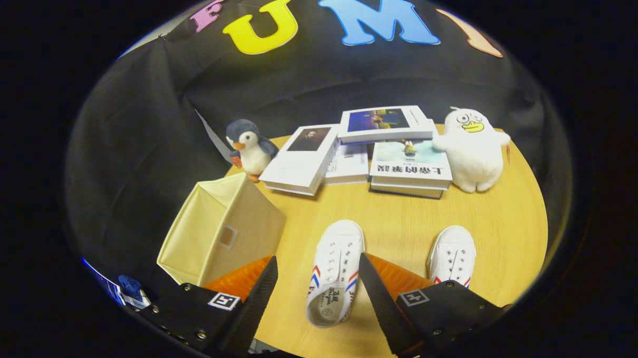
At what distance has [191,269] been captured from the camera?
0.27 meters

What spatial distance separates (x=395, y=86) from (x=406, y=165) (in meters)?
0.39

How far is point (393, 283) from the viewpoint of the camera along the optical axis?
0.265 feet

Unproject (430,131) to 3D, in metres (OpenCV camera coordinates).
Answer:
(0.260, -0.133, 0.334)

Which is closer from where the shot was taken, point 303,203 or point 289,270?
point 289,270

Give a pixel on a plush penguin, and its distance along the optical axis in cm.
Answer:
(249, 148), 48.0 cm

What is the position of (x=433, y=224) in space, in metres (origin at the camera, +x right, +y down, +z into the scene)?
(0.227, 0.099, 0.280)

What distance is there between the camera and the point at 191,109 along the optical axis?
0.80 m

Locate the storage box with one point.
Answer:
(222,235)

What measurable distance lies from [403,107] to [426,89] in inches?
6.37

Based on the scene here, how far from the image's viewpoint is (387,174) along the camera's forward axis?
32.0 centimetres

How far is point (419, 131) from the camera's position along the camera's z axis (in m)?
0.35

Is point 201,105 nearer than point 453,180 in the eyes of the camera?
No

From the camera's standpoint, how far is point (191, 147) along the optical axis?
851mm

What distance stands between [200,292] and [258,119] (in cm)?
88.3

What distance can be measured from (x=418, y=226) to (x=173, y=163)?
115.2cm

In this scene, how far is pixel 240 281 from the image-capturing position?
0.09 m

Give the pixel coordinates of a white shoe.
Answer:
(335, 272)

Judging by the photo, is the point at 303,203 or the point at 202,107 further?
the point at 202,107

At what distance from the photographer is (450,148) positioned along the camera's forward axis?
285mm

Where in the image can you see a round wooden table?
[397, 214]

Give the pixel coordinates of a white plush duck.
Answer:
(473, 150)
